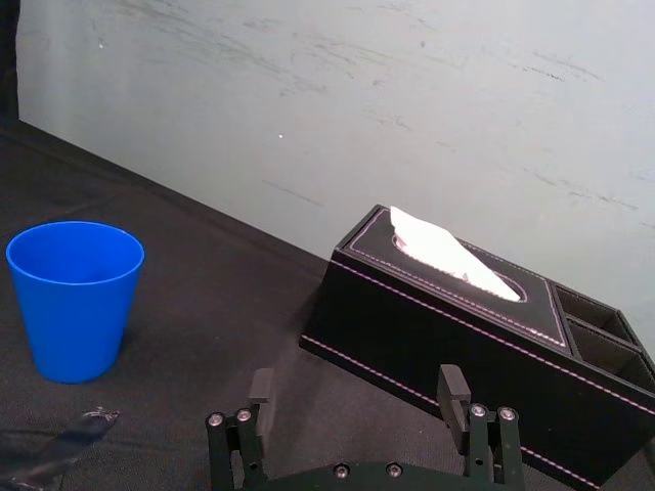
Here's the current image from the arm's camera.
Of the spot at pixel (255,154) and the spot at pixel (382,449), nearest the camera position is the spot at pixel (382,449).
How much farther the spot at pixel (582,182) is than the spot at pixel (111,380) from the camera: 0.32 meters.
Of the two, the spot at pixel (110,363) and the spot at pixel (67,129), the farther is the spot at pixel (67,129).
